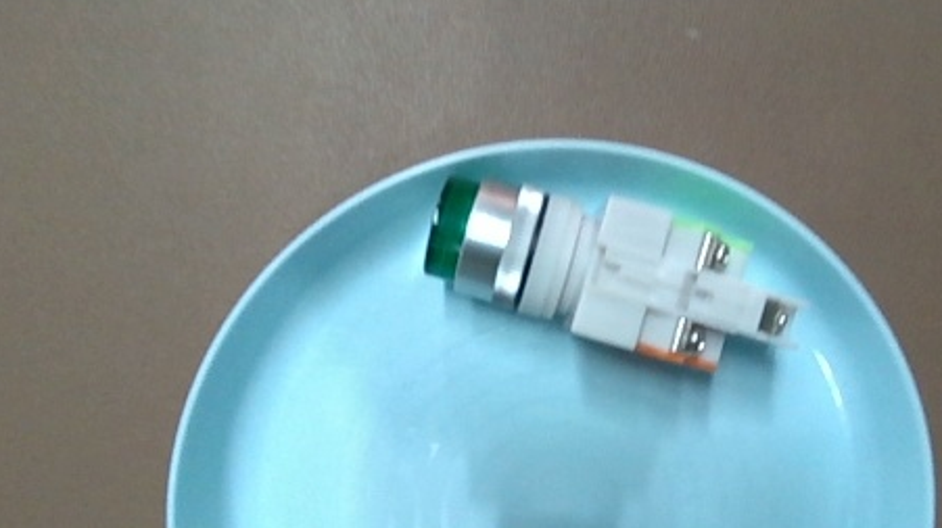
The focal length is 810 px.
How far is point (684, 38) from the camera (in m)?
0.201
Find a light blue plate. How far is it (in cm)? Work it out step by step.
Location: (377, 416)
Endpoints: (175, 445), (927, 438)
Span in pixels = √((927 - 175)² + (445 - 438)²) = 752 px
Real span ≈ 18.0 cm
Distance = focal length · real span / span in pixels = 810 · 18.0 / 752 = 19.4 cm
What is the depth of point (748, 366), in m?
0.208
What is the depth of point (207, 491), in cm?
19.8
